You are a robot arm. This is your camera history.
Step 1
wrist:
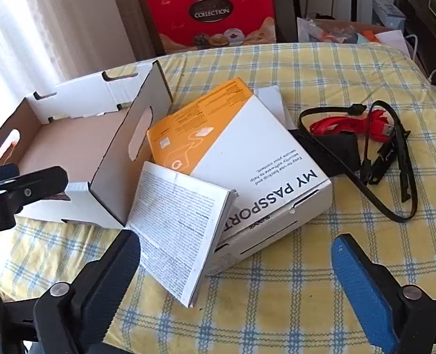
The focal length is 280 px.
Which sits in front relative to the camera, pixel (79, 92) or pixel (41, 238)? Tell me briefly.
Pixel (41, 238) is closer to the camera.
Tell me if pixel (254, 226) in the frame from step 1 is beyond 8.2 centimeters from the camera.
Yes.
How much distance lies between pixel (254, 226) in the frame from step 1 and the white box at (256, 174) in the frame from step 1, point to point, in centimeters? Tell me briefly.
Around 3.6 centimeters.
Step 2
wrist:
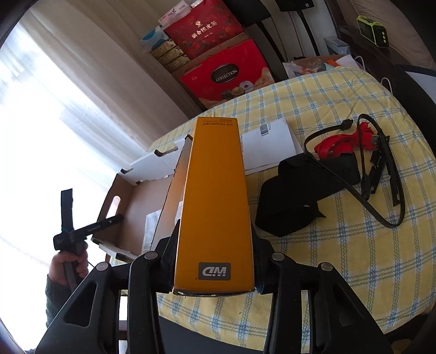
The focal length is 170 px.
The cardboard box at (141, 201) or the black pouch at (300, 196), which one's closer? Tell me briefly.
The black pouch is the nearer one.
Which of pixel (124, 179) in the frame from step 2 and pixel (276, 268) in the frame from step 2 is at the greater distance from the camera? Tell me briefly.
Pixel (124, 179) in the frame from step 2 is further away.
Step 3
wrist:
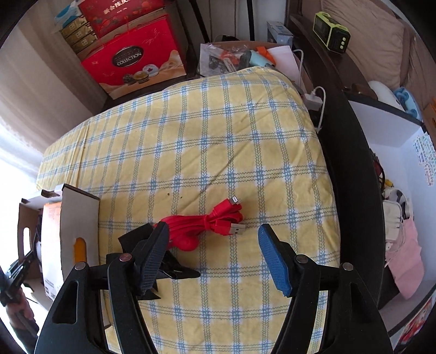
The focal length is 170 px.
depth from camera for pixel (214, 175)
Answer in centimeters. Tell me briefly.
That's 17.6 centimeters.
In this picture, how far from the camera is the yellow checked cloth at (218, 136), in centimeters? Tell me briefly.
I'd estimate 19.0 centimeters.
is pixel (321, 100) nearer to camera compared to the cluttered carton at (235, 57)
Yes.
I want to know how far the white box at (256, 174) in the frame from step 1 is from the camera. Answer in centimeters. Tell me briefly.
18.2 centimeters.
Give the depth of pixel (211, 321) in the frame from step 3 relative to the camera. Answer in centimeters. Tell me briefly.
12.5 centimeters from the camera.
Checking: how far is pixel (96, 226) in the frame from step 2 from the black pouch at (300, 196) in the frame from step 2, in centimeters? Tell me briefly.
They're about 34.0 centimeters apart.
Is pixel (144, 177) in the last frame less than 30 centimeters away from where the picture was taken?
Yes.
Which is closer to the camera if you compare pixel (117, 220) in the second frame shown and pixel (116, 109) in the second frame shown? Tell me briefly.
Pixel (117, 220) in the second frame shown is in front.
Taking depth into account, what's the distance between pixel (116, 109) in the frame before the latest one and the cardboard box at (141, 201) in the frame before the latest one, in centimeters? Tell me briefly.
Estimated: 31.0 centimeters.
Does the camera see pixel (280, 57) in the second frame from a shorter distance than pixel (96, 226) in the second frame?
No.
